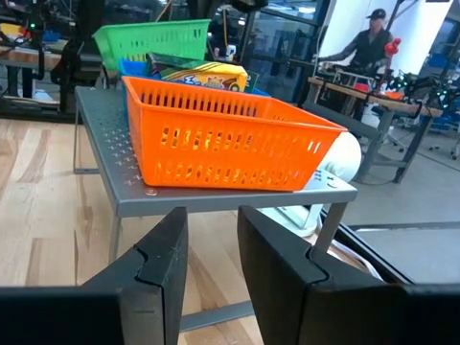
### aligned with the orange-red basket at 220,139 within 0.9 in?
Yep.

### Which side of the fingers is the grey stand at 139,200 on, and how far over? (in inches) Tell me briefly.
Maybe 1.7 in left.

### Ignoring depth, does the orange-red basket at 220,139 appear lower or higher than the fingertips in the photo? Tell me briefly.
In the photo, the orange-red basket at 220,139 appears higher than the fingertips.

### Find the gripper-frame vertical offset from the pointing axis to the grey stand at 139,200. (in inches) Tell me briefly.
It's 1.2 in down in the gripper's frame.

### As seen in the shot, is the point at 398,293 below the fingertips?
Yep.

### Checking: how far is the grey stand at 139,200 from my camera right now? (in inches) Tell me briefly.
Looks like 7.7 in.

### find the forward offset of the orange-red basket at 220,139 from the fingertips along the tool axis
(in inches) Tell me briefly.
Around 4.2 in to go.

